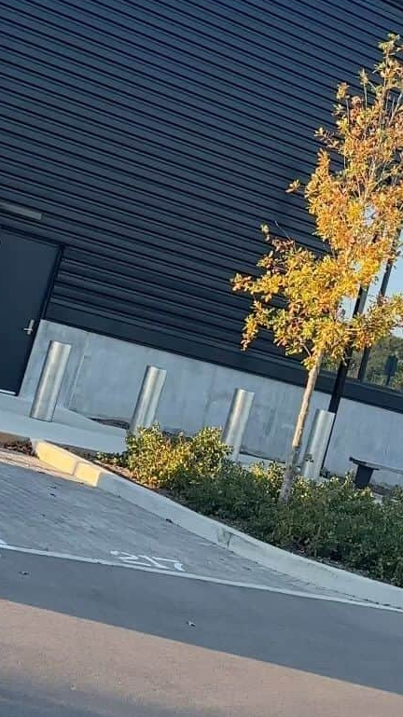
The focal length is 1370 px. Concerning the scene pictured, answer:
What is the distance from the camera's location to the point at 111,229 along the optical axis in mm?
20476

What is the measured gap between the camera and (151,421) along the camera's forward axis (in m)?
18.4

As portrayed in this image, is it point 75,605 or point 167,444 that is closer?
point 75,605

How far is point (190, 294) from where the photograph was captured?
70.0ft

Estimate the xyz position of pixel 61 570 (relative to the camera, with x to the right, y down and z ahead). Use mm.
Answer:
(-981, 1480, 10005)

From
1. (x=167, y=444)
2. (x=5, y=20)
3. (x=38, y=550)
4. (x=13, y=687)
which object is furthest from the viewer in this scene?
(x=5, y=20)

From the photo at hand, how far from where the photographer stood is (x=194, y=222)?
21155mm

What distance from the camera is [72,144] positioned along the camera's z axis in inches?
786

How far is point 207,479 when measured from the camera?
48.1 feet

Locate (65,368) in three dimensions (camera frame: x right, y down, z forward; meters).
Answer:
(-1.78, 0.12, 18.40)

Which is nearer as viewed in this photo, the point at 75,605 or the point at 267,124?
the point at 75,605

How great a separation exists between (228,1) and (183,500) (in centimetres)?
945

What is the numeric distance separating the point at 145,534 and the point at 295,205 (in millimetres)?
10523

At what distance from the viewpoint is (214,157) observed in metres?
21.2

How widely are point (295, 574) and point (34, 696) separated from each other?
20.4ft

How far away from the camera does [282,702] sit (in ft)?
25.9

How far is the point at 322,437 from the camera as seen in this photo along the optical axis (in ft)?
63.7

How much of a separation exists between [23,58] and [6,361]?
4368 mm

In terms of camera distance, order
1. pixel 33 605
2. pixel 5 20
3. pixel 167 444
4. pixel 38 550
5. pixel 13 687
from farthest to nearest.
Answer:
pixel 5 20 > pixel 167 444 > pixel 38 550 > pixel 33 605 > pixel 13 687

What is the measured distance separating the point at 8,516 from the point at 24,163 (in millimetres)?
8998

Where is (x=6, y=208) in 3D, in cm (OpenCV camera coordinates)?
(-273, -213, 1942)

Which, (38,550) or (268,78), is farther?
(268,78)

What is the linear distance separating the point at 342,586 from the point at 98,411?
8.68 metres
